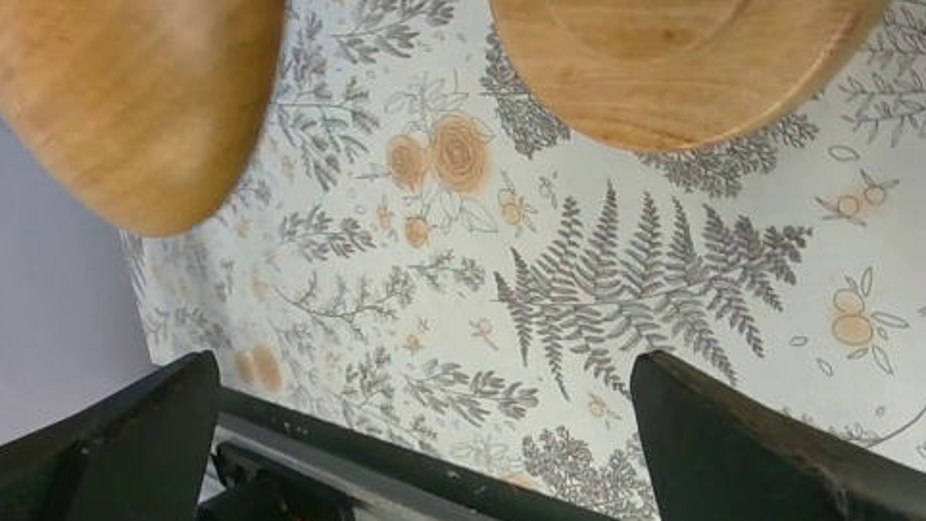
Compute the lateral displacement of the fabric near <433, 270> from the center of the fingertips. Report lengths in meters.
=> right 0.002
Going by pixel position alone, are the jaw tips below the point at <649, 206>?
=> yes
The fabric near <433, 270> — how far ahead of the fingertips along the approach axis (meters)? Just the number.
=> 0.183
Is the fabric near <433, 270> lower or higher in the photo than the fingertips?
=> higher
